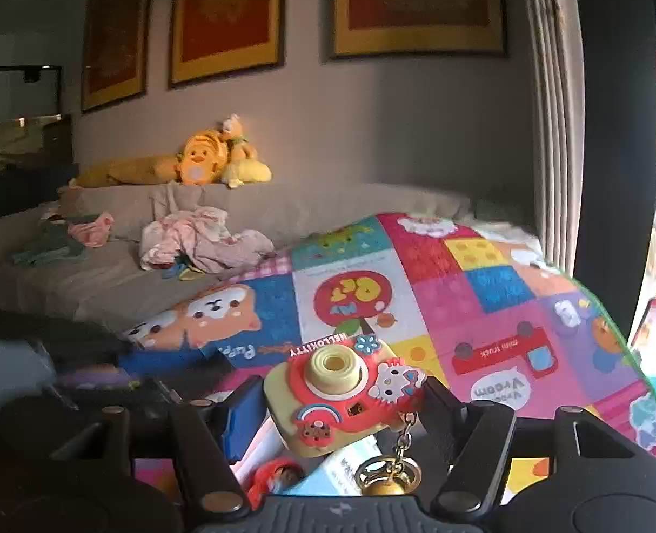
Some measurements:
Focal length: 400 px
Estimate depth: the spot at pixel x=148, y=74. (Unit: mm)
Around 1877 millimeters.
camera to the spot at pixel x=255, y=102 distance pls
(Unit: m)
The camera is 1.668 meters from the spot at pixel x=255, y=102.
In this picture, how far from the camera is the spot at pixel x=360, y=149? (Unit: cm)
Around 153.4 centimeters.
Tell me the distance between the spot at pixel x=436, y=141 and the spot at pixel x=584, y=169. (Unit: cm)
roughly 58.8 centimeters
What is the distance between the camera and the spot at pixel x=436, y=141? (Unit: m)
It's roughly 1.411 meters from the lens.
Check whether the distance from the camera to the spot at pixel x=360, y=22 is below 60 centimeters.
No
